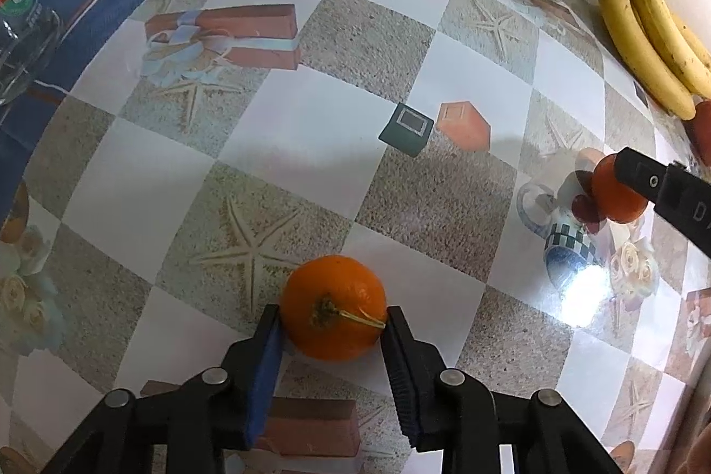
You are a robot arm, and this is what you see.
What's the depth to the orange at (333, 300), in m?
0.096 meters
Set the gripper width for the orange at (333, 300): how wide is it, in m?
0.034 meters
